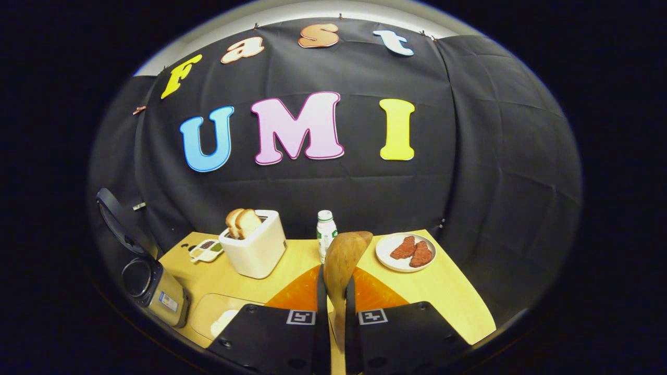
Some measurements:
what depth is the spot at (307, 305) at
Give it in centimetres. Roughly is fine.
7 centimetres
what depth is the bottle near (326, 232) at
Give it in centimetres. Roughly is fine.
45 centimetres
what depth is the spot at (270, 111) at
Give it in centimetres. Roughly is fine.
58 centimetres
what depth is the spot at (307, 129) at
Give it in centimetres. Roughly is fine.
62 centimetres
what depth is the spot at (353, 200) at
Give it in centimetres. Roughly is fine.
71 centimetres
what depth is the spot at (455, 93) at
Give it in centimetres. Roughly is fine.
57 centimetres
